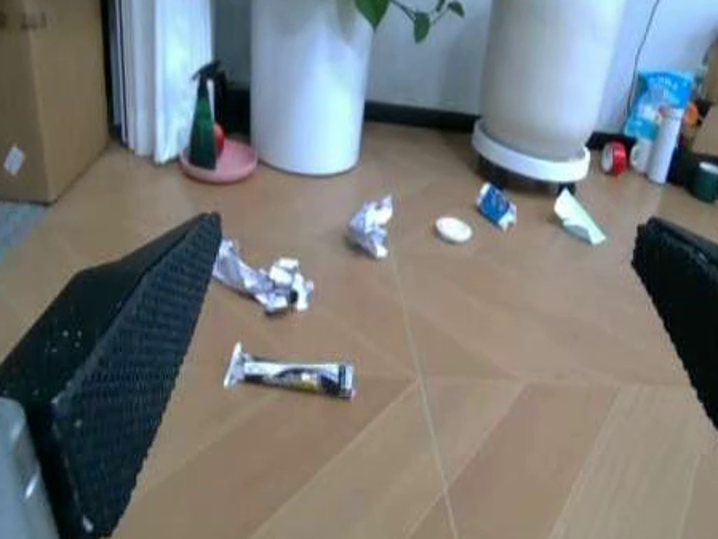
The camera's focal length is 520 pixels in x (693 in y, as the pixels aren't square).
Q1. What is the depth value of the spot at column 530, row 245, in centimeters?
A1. roughly 136.4 cm

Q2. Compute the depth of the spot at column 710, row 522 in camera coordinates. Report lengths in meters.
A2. roughly 0.756 m

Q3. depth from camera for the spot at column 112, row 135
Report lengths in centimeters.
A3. roughly 152.5 cm

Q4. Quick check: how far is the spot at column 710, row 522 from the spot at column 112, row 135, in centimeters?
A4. roughly 157.0 cm

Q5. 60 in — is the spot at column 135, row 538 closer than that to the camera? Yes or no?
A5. yes

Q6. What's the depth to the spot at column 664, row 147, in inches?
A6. roughly 73.2 in

